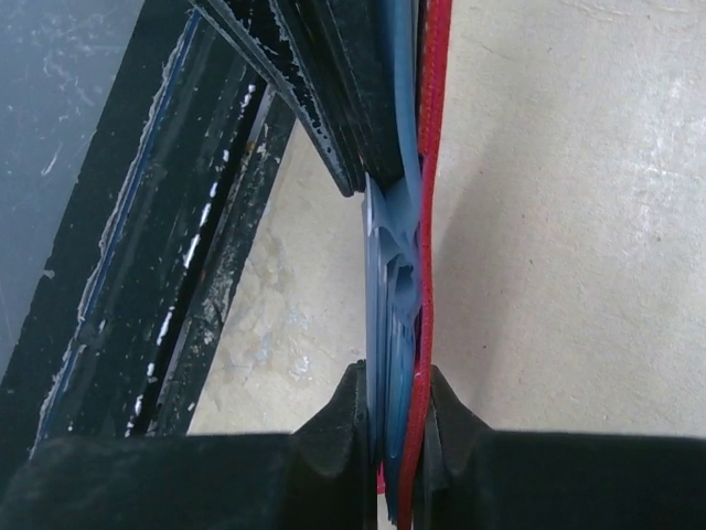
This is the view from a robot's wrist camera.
Operator: Distance of point x=193, y=218 from camera < 200 mm? (yes/no)
Robot: no
Operator: As seen in the photo, which lies farther from the camera: point x=39, y=221 or point x=424, y=149?
Robot: point x=39, y=221
Operator: Which lies at a shorter distance from the camera: point x=85, y=183 or point x=461, y=257?
Robot: point x=461, y=257
Operator: What's the depth of point x=55, y=300 in this frame? [millimeters] Number only.
Robot: 318
Operator: So how far is point x=461, y=257 from point x=193, y=218? [millimeters] Number only.
Robot: 158
Operator: Looking at this photo, what's the depth of point x=633, y=451? [millimeters] Number only.
Robot: 35
Operator: Distance of point x=424, y=149 relative to point x=39, y=221? [millimeters] Number only.
Robot: 335
